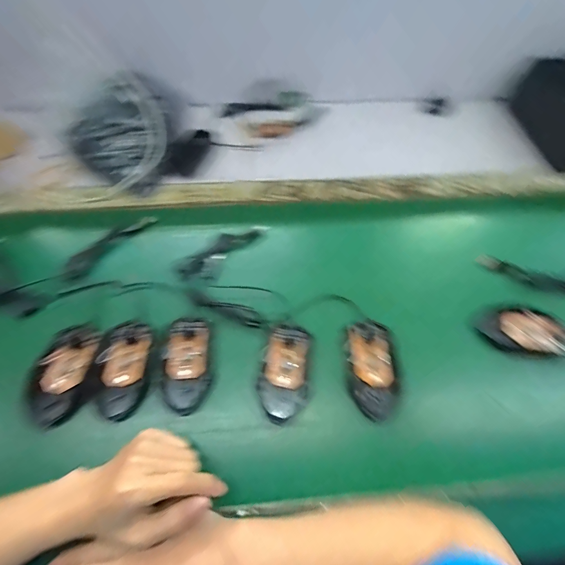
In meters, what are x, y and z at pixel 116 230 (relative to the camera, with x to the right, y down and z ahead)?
(-0.251, -0.078, 0.460)

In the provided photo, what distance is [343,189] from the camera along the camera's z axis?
0.516 meters

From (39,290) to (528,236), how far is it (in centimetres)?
74.9

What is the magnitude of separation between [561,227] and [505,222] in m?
0.082

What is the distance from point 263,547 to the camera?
0.259m

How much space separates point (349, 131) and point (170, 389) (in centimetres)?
57.9

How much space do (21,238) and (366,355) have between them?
54.0cm

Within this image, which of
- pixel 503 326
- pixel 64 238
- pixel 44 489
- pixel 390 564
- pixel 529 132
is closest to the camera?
pixel 390 564

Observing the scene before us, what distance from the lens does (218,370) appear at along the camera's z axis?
36.3 centimetres

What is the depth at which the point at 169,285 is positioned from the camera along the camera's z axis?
0.429 meters

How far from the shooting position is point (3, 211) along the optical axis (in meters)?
0.499

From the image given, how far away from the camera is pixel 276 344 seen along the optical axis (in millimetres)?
373

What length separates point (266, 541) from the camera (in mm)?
263

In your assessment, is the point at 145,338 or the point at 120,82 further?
the point at 120,82

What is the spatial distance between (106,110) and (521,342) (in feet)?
2.264

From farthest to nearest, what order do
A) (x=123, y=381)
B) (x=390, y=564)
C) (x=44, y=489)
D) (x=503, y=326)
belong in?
1. (x=503, y=326)
2. (x=123, y=381)
3. (x=44, y=489)
4. (x=390, y=564)

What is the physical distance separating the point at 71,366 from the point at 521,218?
70.0 centimetres

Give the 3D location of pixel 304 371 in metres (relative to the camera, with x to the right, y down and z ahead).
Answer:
(0.026, 0.105, 0.360)

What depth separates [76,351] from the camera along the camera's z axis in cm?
36.8

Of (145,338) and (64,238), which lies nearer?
(145,338)

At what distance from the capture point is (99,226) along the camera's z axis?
493 mm

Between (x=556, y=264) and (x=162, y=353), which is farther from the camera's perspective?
(x=556, y=264)

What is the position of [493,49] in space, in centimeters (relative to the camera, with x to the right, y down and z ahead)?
(44.2, -48.9, 63.8)
